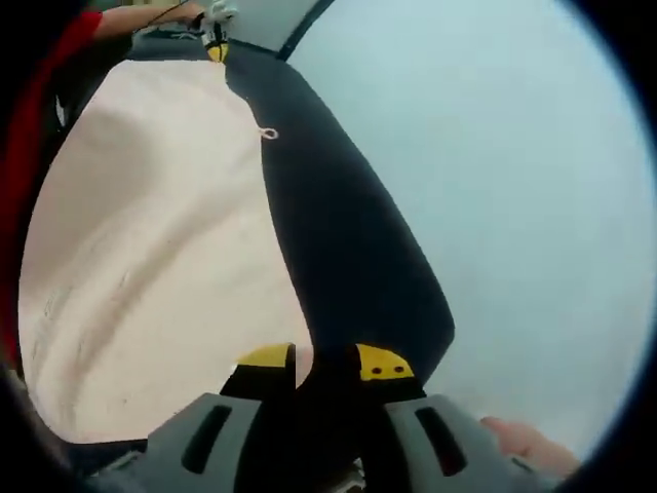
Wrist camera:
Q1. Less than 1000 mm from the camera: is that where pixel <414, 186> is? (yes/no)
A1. yes

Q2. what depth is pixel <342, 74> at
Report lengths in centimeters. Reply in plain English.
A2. Pixel <342, 74> lies at roughly 55.2 cm from the camera.

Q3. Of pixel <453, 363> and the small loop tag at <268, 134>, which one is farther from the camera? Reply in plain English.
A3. Between the small loop tag at <268, 134> and pixel <453, 363>, the greater distance from the camera belongs to pixel <453, 363>.

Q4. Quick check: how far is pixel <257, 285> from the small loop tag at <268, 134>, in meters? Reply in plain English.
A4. The distance from pixel <257, 285> to the small loop tag at <268, 134> is 0.273 m.

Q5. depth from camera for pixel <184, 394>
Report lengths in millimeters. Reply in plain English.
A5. The estimated depth of pixel <184, 394> from the camera is 112 mm.

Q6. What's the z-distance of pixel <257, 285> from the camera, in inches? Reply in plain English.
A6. Seen from the camera, pixel <257, 285> lies at a depth of 7.9 in.

